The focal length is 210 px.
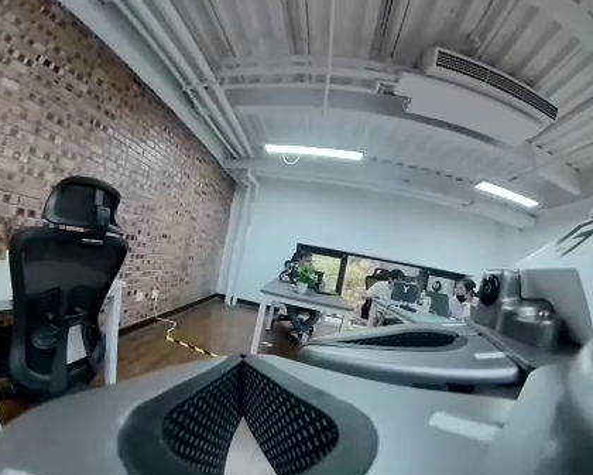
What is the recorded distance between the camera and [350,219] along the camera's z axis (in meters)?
4.017

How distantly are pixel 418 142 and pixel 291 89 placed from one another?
1949 millimetres

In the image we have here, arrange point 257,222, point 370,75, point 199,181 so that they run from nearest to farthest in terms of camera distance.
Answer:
point 370,75 → point 199,181 → point 257,222

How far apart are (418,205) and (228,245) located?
3773 mm

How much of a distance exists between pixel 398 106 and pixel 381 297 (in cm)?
226.5

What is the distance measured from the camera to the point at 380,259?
403.1cm

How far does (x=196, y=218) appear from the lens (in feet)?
8.903

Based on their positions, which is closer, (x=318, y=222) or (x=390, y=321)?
(x=390, y=321)

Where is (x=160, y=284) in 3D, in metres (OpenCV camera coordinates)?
(-1.517, 0.530, 2.034)

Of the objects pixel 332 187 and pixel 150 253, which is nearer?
pixel 150 253

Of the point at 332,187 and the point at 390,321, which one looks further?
the point at 332,187

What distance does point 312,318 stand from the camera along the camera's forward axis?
2.858 m

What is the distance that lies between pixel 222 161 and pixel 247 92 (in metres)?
1.299

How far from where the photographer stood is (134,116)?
1342 millimetres

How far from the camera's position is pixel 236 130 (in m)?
2.496

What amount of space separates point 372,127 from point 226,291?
3494 mm

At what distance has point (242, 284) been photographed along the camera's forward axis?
373.9 cm

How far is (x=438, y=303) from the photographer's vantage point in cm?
195.3

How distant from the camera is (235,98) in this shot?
2213mm

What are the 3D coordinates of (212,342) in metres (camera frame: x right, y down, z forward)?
(-0.859, 1.133, 1.984)

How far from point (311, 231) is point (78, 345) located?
12.011 ft

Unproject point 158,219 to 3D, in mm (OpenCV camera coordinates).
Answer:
(-1401, -208, 1898)

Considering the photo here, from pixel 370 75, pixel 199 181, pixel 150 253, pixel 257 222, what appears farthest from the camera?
pixel 257 222
